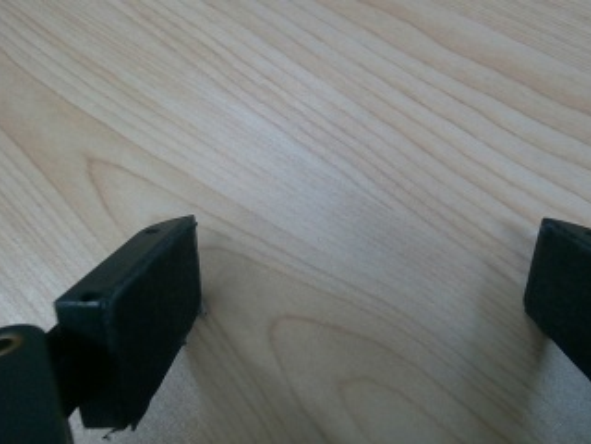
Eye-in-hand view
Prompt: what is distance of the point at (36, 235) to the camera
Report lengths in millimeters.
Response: 114

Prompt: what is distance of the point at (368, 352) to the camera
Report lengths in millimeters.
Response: 93

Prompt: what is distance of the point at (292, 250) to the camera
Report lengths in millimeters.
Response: 106

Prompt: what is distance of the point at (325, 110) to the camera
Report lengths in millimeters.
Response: 128

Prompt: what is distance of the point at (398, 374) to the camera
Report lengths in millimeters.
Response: 90

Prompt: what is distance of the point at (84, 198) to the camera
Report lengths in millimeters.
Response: 118

